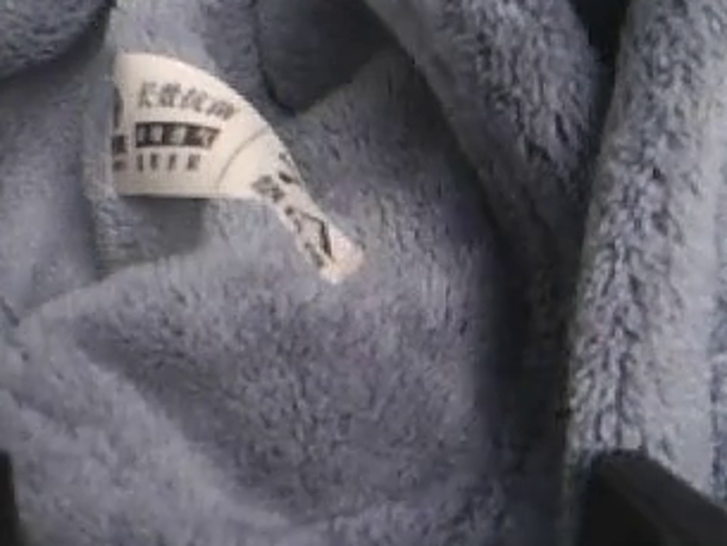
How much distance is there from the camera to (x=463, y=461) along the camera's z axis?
0.431 feet

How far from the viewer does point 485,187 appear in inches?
5.58

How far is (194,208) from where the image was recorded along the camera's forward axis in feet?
0.514

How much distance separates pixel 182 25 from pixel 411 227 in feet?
0.175

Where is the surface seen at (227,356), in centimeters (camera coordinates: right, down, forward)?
(-1.6, 1.0, 13.6)

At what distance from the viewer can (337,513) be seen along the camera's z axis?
0.421 feet

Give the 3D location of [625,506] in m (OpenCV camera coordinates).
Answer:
(0.023, 0.021, 0.106)

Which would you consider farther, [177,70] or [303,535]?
[177,70]

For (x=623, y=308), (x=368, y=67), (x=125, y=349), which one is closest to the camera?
(x=623, y=308)

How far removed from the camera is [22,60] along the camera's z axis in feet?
0.592

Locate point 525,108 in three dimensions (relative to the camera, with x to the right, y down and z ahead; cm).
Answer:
(1.7, -1.8, 12.8)

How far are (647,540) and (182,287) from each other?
0.064 metres

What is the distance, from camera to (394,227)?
0.146 m

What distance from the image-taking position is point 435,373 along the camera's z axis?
135 millimetres

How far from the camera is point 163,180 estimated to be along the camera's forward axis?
0.518 feet

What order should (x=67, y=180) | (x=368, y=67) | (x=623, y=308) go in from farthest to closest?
(x=67, y=180) > (x=368, y=67) > (x=623, y=308)

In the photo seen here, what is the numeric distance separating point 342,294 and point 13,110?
3.16 inches

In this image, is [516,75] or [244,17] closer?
[516,75]

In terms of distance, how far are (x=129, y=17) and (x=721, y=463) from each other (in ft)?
0.351

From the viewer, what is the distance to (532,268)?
13.8cm

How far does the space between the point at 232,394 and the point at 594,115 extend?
0.051m
